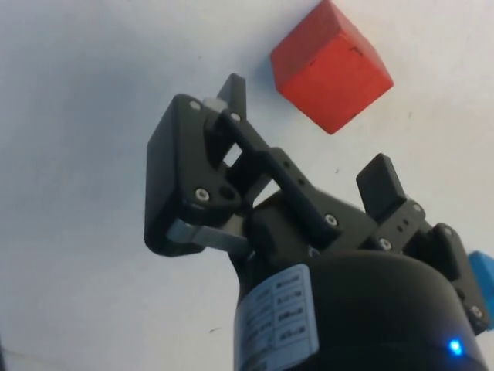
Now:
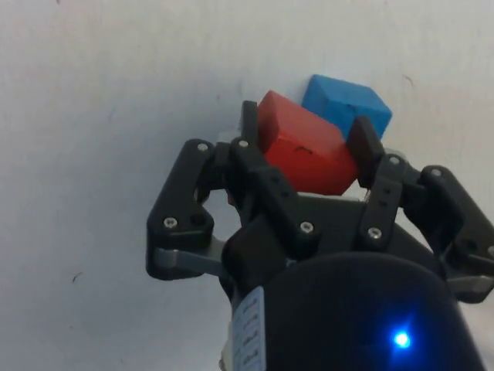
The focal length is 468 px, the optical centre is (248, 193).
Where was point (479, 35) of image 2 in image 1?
out of view
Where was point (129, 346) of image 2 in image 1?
out of view
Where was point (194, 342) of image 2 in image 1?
out of view
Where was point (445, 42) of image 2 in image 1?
out of view
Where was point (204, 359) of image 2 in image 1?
out of view
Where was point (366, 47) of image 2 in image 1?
out of view
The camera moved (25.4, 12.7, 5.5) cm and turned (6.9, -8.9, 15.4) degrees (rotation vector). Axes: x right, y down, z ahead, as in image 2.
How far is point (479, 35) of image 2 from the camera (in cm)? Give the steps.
In image 1: out of view, so can't triangulate
Depth by eye ≈ 35.1 cm
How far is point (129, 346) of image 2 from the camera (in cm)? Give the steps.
In image 1: out of view, so can't triangulate
Depth by eye ≈ 50.2 cm
